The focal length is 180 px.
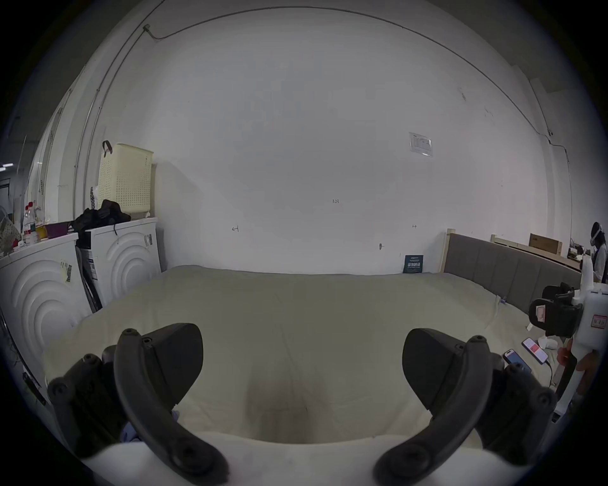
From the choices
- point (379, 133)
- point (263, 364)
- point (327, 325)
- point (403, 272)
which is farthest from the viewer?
point (403, 272)

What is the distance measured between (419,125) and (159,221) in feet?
7.069

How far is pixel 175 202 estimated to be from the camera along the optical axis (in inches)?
42.17

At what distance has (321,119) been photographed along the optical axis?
0.997m

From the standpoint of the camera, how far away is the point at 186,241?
112.8cm

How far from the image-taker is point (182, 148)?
0.990 meters

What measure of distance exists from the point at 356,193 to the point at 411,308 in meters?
0.763

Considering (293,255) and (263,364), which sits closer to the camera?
(263,364)

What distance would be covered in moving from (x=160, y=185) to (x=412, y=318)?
176.2cm

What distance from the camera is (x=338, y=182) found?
108.7 centimetres

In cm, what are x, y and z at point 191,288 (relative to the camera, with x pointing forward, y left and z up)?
(76.5, 56.5, -22.5)

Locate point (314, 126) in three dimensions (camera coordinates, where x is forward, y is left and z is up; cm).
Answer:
(100.6, -6.4, 76.0)

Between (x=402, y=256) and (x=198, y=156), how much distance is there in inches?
63.94

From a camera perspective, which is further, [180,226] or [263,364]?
[180,226]

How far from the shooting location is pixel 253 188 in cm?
107.8

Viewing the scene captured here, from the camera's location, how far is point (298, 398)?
30.0cm

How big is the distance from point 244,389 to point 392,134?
1.529 m

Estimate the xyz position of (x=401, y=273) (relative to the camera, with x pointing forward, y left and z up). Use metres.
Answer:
(1.162, -0.694, -0.215)

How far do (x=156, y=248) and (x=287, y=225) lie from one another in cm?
96.1

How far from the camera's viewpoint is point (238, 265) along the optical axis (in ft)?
3.829

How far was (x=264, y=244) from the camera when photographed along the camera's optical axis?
3.764 feet

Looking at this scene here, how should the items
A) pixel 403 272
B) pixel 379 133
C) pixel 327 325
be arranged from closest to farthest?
pixel 327 325 → pixel 379 133 → pixel 403 272
